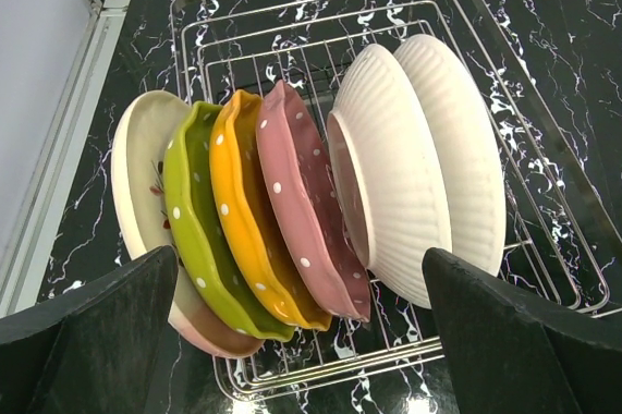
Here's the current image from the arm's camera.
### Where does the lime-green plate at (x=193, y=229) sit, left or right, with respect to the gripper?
left

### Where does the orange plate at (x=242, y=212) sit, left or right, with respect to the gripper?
left

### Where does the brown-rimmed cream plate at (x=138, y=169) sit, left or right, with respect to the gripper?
left

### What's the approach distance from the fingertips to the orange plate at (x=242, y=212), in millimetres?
~74 mm

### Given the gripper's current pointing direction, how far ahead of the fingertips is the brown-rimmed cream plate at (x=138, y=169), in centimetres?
~9.4 cm

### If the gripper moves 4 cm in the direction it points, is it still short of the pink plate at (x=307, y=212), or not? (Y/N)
Y

